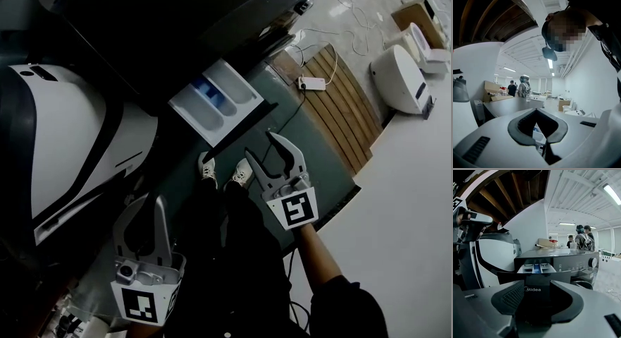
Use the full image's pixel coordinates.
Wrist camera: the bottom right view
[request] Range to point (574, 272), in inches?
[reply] Roughly 10.8 inches.
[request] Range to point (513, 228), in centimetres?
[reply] Roughly 151.0 centimetres.
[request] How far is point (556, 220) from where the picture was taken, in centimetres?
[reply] Roughly 335.5 centimetres.
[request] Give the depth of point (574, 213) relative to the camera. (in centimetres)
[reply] Roughly 228.7 centimetres.
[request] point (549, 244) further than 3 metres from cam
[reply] No.
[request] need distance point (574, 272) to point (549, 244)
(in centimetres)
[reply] Roughly 140.5 centimetres.
